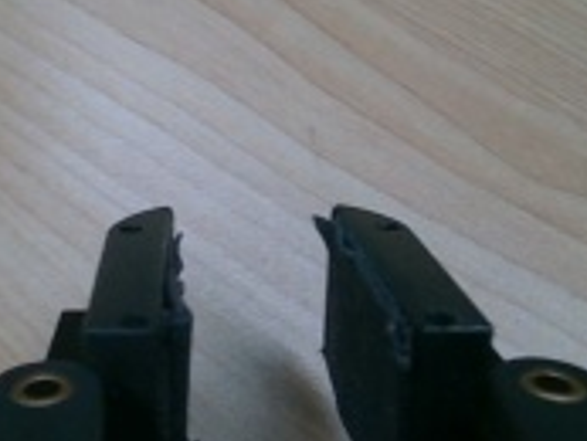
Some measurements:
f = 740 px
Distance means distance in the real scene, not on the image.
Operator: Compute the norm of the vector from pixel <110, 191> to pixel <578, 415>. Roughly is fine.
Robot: Around 9 centimetres, point to point.
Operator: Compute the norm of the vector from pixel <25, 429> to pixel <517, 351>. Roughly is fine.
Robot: Around 9 centimetres, point to point.
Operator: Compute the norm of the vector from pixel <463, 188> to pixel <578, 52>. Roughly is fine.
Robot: Around 5 centimetres, point to point.
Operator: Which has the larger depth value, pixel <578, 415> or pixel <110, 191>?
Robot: Pixel <110, 191> is more distant.
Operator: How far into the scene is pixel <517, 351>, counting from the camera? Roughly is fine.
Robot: It's about 13 centimetres away.
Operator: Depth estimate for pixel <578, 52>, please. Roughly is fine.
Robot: 17 centimetres from the camera.
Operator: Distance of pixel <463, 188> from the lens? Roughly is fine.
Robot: Estimated at 14 centimetres.
